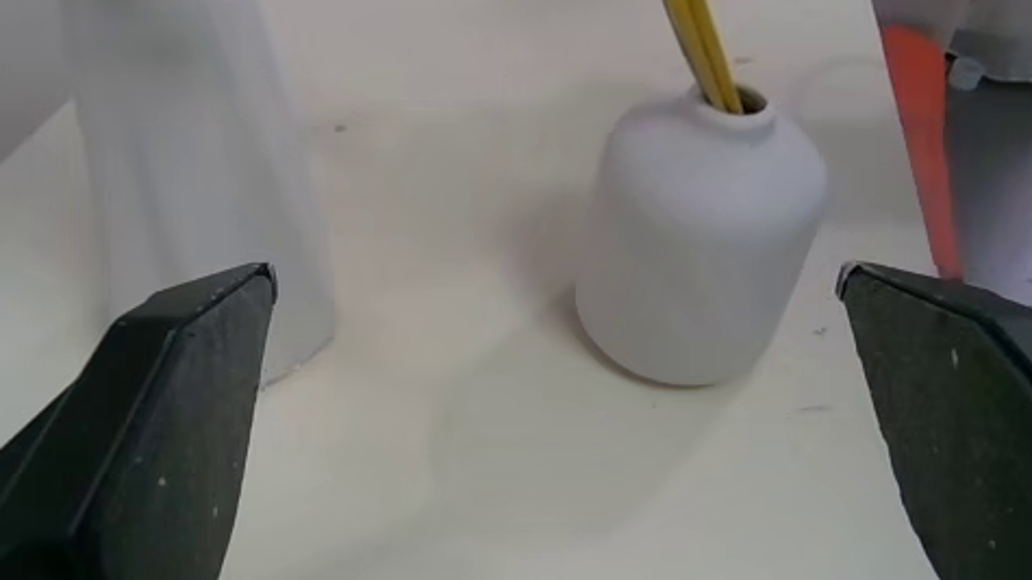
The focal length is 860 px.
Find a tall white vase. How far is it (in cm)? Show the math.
Pixel: (185, 144)
Edges: (89, 173), (299, 136)
Apparent size = sqrt((299 - 89)^2 + (173 - 136)^2) = 213 px
Physical size: about 5.7 cm
Depth = focal length * physical size / apparent size = 860 * 5.7 / 213 = 23.0 cm
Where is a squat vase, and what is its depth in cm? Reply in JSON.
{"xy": [696, 237], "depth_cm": 23.9}
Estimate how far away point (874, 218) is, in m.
0.341
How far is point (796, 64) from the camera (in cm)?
42.9
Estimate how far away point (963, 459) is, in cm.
7.8
